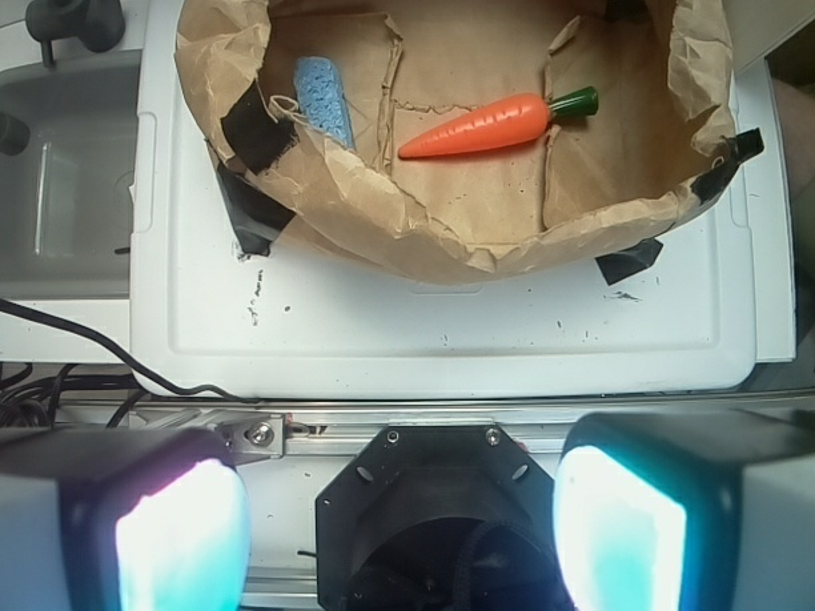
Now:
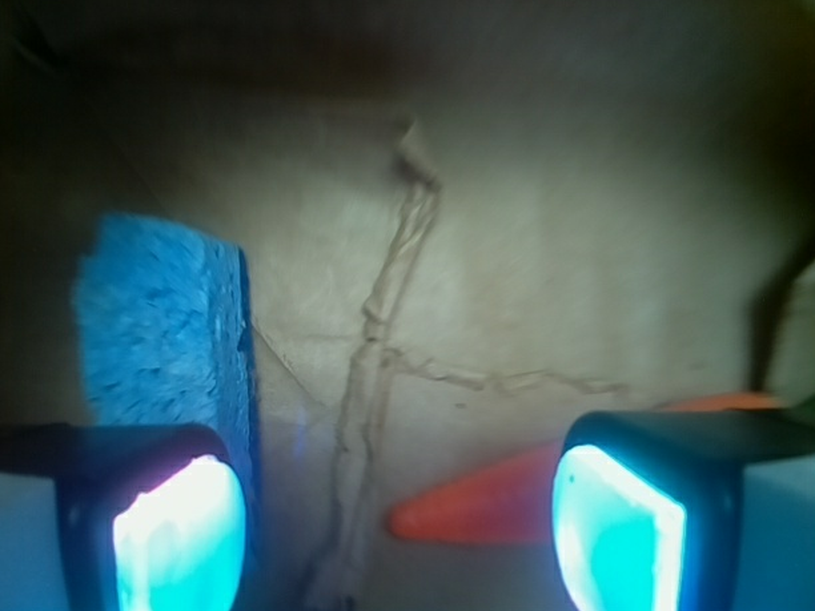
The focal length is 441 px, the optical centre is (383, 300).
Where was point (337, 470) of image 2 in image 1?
[378, 142]
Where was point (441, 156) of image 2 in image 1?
[405, 29]
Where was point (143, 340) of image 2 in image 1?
[315, 89]
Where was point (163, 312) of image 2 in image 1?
[320, 80]
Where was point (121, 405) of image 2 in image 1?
[311, 108]
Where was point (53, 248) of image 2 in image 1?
[271, 79]
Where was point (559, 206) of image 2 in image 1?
[453, 42]
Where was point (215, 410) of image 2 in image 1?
[339, 106]
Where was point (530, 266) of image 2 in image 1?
[443, 66]
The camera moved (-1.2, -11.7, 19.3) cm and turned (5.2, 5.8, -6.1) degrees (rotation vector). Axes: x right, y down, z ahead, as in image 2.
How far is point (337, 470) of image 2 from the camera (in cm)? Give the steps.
Same point in image 1: (378, 142)
Lens distortion: small
Corrected for the turn = (378, 142) rotated by (-5.2, -5.8, 6.1) degrees = (348, 183)
Parallax in y = 183 − 470 = -287 px
Pixels from centre = 183 − 300 = -117 px
Depth = (focal length × move down − pixels from centre × move ahead) / parallax = (441 × (-11.7) − (-117) × 19.3) / (-287) = (-5159.7 − (-2258.1)) / (-287) = -2901.6 / (-287) = 10.1 cm
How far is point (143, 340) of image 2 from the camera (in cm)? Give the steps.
Same point in image 1: (315, 89)
Lens distortion: small
Corrected for the turn = (315, 89) rotated by (-5.2, -5.8, 6.1) degrees = (293, 125)
Parallax in y = 125 − 340 = -215 px
Pixels from centre = 125 − 300 = -175 px
Depth = (focal length × move down − pixels from centre × move ahead) / parallax = (441 × (-11.7) − (-175) × 19.3) / (-215) = (-5159.7 − (-3377.5)) / (-215) = -1782.2 / (-215) = 8.3 cm
